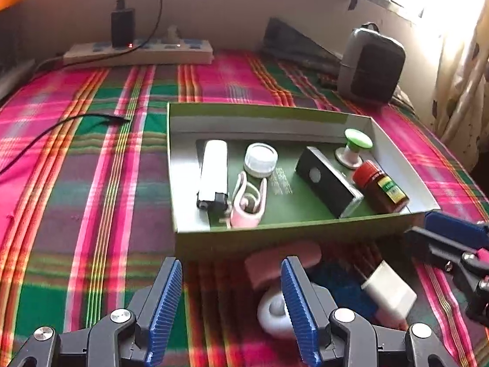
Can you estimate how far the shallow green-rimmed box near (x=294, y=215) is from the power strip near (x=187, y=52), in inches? 13.1
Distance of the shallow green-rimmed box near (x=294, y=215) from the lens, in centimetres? 21.0
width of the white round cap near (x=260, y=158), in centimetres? 2.7
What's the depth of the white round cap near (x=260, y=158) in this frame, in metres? 0.225
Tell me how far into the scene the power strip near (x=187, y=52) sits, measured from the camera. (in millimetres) 394
